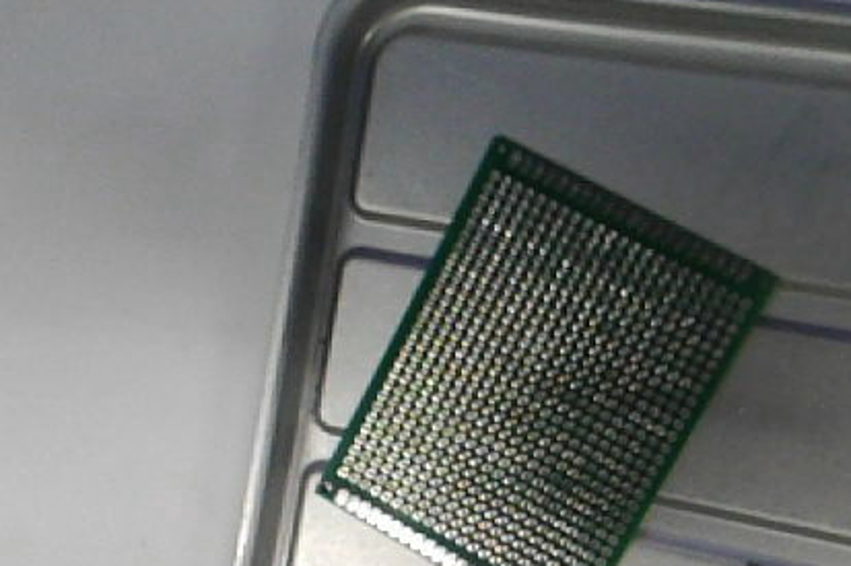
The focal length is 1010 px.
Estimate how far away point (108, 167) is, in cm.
21.9
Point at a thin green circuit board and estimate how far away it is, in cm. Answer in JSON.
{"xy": [573, 326], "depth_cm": 19.6}
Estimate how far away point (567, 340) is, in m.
0.196
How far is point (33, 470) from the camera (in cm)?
22.6
